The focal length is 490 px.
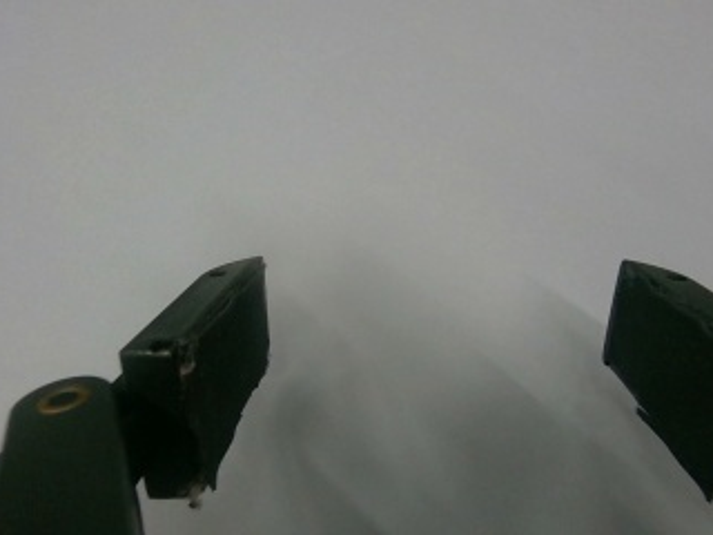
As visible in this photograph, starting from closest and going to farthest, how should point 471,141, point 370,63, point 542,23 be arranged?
point 471,141, point 370,63, point 542,23

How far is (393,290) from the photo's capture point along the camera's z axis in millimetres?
142

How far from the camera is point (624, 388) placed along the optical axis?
0.421 ft

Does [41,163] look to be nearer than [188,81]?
Yes

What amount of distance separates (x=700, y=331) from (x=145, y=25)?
0.23 metres

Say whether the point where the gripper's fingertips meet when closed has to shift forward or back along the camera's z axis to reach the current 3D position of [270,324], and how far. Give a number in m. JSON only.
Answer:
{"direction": "forward", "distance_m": 0.023}

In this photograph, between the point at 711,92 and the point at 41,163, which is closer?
the point at 41,163

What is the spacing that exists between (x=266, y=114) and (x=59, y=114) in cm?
7.0

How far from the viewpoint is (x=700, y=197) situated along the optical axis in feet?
0.56

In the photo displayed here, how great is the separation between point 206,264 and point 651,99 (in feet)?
0.64

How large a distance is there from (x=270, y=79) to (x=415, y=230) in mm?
90

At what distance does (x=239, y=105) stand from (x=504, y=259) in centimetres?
11.2

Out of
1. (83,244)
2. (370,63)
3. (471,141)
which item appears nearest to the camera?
(83,244)

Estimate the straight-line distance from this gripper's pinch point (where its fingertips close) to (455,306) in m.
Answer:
0.03

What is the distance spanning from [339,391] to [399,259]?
45 mm

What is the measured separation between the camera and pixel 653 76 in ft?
0.69

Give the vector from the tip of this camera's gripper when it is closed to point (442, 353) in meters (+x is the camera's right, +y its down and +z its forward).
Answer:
(0.007, 0.017, 0.021)

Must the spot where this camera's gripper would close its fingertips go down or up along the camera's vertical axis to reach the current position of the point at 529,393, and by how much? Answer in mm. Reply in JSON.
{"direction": "down", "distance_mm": 27}

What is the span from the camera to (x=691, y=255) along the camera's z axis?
0.509 ft

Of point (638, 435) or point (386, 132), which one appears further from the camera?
point (386, 132)

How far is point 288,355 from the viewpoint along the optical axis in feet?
0.43

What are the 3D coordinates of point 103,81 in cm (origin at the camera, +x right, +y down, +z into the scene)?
(-9.4, -6.9, 18.6)

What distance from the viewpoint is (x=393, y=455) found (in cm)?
11.7

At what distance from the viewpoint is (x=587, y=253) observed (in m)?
0.15

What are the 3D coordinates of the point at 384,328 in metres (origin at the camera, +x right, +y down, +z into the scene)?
(0.008, 0.017, 0.135)

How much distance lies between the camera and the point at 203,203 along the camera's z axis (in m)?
0.16

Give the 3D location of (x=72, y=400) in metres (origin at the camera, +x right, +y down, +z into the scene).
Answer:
(-0.037, 0.017, 0.065)
